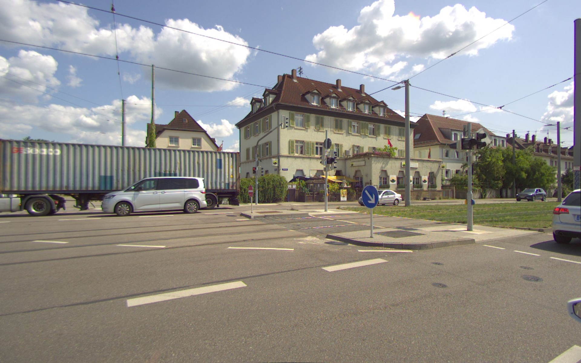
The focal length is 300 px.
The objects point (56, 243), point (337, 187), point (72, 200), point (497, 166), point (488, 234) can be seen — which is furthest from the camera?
point (497, 166)

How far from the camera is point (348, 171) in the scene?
121 ft

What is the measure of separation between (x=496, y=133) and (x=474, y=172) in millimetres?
15867

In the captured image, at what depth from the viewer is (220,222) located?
11.7 m

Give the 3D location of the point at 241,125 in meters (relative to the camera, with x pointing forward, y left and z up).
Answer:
(42.83, 7.35, 8.00)

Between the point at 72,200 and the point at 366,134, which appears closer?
the point at 72,200

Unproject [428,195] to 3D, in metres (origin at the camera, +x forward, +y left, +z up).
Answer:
(38.87, -17.74, -1.46)

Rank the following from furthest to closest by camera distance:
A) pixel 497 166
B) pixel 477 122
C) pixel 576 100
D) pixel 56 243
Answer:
pixel 477 122 → pixel 497 166 → pixel 576 100 → pixel 56 243

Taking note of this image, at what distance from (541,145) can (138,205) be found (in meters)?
84.6

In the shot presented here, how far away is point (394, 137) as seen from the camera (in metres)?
42.1

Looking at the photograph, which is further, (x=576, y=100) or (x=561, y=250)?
(x=576, y=100)

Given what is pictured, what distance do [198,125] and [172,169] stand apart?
30.4m

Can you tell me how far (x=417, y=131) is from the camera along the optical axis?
51.6 meters

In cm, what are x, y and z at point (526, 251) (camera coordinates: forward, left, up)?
(677, -531, -148)

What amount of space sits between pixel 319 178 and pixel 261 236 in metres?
22.5

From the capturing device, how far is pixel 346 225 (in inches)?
421

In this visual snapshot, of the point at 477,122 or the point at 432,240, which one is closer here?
the point at 432,240

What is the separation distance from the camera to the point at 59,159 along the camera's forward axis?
15545mm

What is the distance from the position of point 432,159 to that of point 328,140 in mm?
14498

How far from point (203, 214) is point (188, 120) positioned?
36097mm

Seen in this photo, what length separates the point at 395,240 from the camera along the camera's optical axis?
7156 millimetres

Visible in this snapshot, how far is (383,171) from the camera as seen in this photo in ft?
115

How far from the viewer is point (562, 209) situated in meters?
7.11
